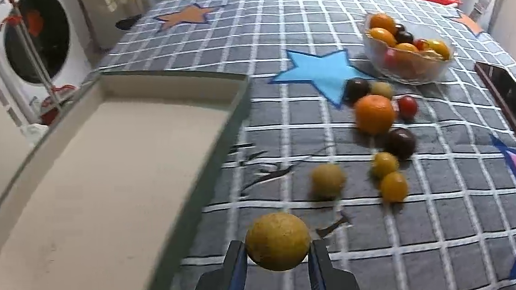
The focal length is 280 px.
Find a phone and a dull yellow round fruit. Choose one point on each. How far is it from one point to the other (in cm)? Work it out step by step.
Phone: at (511, 103), depth ≈ 27.6 cm
Dull yellow round fruit: at (278, 241), depth ≈ 11.0 cm
Gap in the image plane ≈ 33.8 cm
Depth gap = 27.6 - 11.0 = 16.6 cm
Total distance = √(gap in the image plane² + depth gap²) = √(33.8² + 16.6²) = 37.7 cm
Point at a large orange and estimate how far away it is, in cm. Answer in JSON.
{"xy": [373, 114], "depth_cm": 23.3}
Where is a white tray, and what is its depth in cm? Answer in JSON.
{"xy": [101, 179], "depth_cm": 22.9}
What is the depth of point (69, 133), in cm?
26.3
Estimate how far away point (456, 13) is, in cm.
49.0
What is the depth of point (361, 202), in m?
0.209
